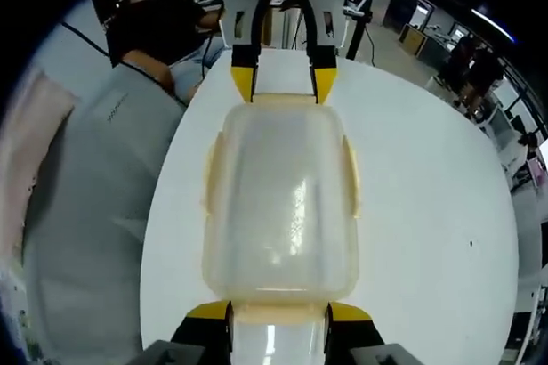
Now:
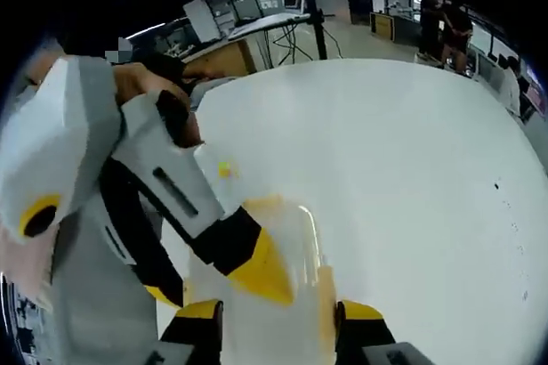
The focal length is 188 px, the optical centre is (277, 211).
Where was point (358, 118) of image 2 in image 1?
[381, 143]
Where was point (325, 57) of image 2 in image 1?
[353, 56]
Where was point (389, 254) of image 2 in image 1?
[377, 280]
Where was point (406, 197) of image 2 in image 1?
[403, 234]
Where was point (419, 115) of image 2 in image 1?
[431, 157]
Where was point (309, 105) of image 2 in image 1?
[338, 109]
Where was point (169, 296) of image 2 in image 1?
moved
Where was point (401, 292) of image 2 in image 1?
[379, 312]
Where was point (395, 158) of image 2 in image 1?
[402, 195]
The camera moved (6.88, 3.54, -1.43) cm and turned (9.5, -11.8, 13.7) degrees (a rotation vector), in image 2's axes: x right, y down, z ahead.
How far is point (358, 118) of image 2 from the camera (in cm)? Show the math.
Same point in image 1: (381, 143)
Lens distortion: too large to triangulate
Depth by eye ≈ 26.7 cm
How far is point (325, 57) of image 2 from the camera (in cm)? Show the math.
Same point in image 1: (353, 56)
Lens distortion: too large to triangulate
Depth by eye ≈ 58.4 cm
